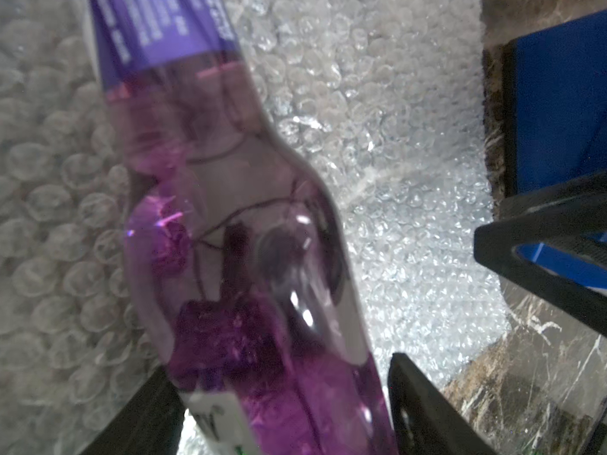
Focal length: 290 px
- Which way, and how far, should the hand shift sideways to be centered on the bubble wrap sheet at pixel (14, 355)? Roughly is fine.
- The left/right displacement of the bubble wrap sheet relative to the tool tip is 71 mm left.
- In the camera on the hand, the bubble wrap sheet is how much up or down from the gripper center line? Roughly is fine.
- In the gripper frame, the bubble wrap sheet's up/down displacement from the approach line is 21 mm up.
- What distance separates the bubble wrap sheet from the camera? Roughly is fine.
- From where the picture was taken, the bubble wrap sheet is about 76 mm away.
